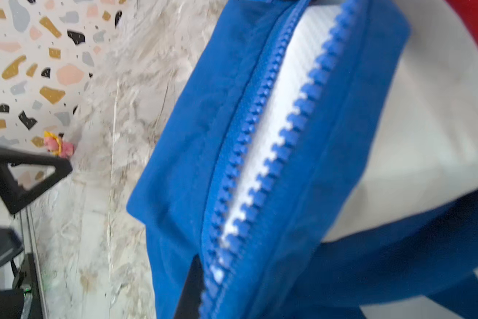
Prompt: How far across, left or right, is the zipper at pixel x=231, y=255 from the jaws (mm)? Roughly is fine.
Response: 7 millimetres right

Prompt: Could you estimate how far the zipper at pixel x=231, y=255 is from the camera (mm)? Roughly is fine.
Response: 66 millimetres

